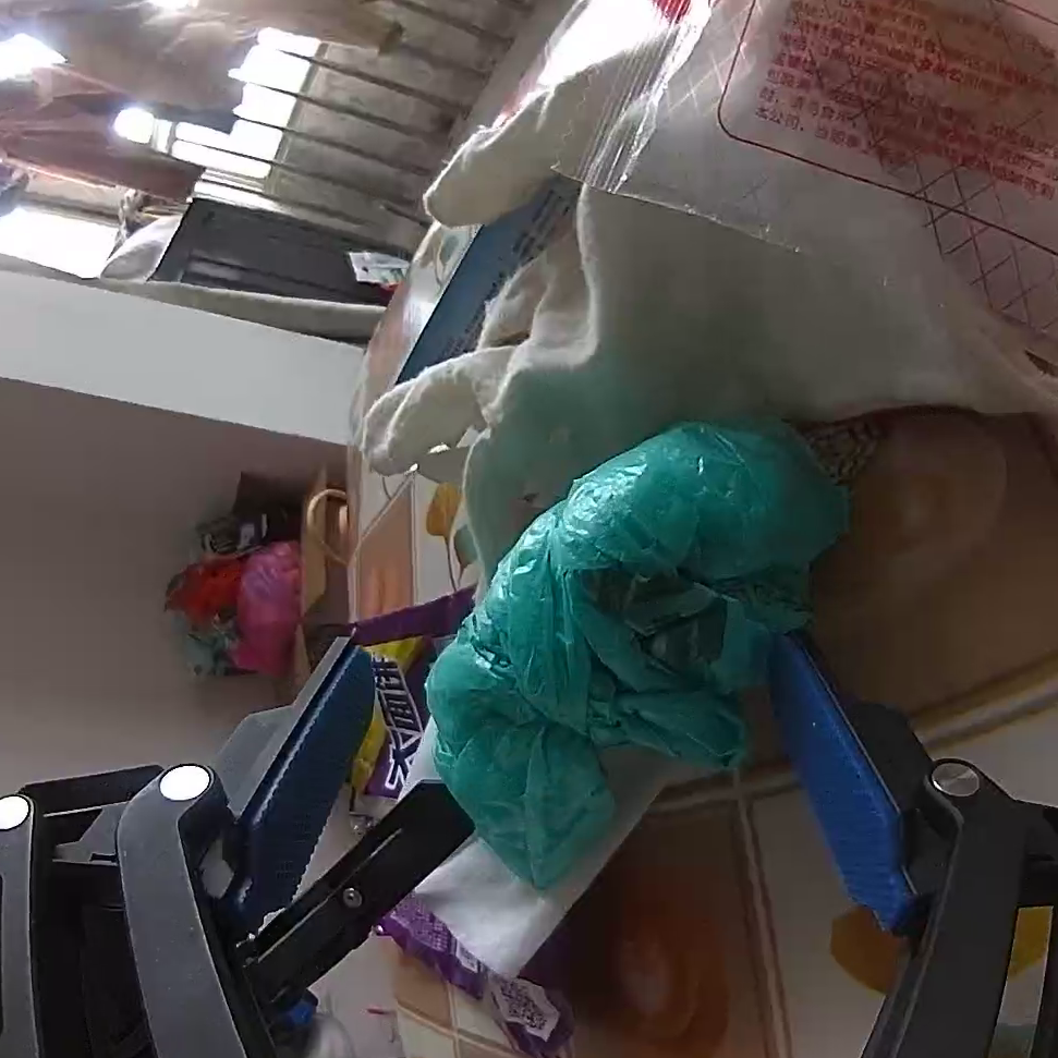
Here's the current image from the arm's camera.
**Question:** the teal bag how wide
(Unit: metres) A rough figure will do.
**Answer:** ~0.07 metres

